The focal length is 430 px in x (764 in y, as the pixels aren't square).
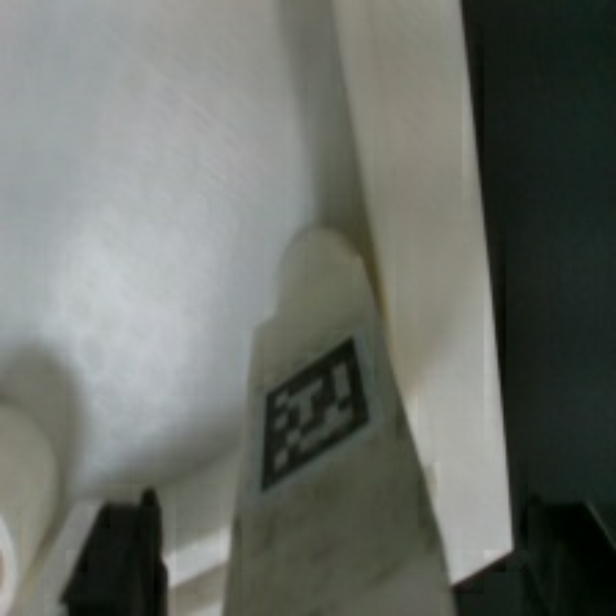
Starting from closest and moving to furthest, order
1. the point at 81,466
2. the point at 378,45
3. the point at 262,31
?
the point at 378,45 → the point at 262,31 → the point at 81,466

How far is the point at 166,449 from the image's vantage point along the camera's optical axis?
151mm

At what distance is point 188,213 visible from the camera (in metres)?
0.135

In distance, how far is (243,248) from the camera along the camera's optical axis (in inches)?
5.42

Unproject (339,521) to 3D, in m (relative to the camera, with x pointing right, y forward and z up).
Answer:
(0.004, 0.066, -0.019)

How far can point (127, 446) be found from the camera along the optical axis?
0.150 m

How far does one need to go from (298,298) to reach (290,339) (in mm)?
15

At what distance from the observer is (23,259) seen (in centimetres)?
13.6

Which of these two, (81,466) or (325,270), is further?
(81,466)

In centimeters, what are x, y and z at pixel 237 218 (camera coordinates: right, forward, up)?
(-2.3, 13.6, 1.5)

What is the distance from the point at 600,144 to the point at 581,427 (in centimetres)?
5.8

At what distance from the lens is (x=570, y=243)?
0.470ft

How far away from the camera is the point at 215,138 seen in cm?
13.1

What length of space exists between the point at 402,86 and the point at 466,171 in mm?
20

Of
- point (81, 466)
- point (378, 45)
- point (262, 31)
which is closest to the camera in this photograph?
point (378, 45)

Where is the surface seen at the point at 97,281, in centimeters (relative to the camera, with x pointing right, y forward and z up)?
(-6.8, 13.9, 0.4)

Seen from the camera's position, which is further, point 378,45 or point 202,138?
point 202,138

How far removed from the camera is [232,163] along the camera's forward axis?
0.435 ft

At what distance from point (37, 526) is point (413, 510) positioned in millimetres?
134

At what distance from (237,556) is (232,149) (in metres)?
0.079

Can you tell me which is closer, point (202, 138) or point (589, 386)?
point (202, 138)

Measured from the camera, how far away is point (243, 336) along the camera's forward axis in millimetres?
143

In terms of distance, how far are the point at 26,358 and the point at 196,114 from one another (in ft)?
0.243
